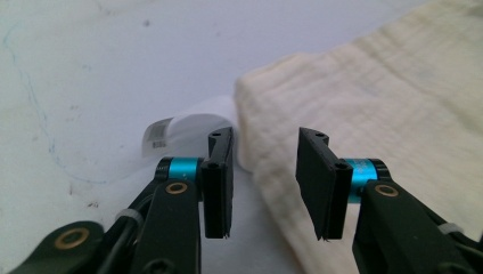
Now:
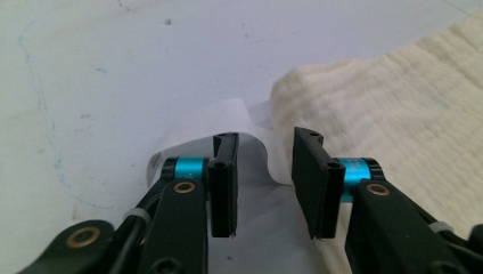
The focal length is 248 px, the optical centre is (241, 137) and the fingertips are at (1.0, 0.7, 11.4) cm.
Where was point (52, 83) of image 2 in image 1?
[41, 80]
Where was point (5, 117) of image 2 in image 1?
out of view
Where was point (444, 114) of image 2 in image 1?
[373, 100]
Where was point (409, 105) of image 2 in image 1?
[345, 94]
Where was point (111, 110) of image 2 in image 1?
[98, 101]
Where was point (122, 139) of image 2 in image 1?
[110, 125]
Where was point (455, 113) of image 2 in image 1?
[382, 99]
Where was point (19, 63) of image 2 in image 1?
[6, 62]
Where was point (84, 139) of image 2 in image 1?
[75, 127]
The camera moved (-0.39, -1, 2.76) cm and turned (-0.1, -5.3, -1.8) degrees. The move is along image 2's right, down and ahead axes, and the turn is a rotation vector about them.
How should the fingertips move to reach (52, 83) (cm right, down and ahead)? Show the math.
Same point in image 1: (41, 80)
Lens distortion: small
Corrected for the turn = (41, 80) rotated by (0.1, 5.3, 1.8) degrees = (78, 78)
Parallax in x = 78 − 52 = 26 px
Pixels from centre = 78 − 241 = -163 px
Depth = (focal length × move right − pixels from centre × move ahead) / parallax = (248 × (-0.39) − (-163) × 2.76) / 26 = (-96.72 − (-449.88)) / 26 = 353.16 / 26 = 13.6 cm
Right of the camera = (x − centre x) × depth / focal length = (52 − 241) × 13.6 / 248 = -10.4 cm
Down from the camera = (y − centre y) × depth / focal length = (83 − 137) × 13.6 / 248 = -3.0 cm
From the fingertips = (right, down, depth) − fingertips = (-10.4, -3.0, 13.6) − (1.0, 0.7, 11.4) = (-11.4, -3.7, 2.2) cm
Between the fingers? no
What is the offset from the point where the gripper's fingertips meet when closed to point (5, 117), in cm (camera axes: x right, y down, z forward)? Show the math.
Same point in image 1: out of view, so can't triangulate
Depth by eye ≈ 13.4 cm
Right of the camera = (x − centre x) × depth / focal length = (5 − 241) × 13.4 / 248 = -12.8 cm
Down from the camera = (y − centre y) × depth / focal length = (117 − 137) × 13.4 / 248 = -1.1 cm
From the fingertips = (right, down, depth) − fingertips = (-12.8, -1.1, 13.4) − (1.0, 0.7, 11.4) = (-13.8, -1.8, 2.0) cm
Between the fingers? no
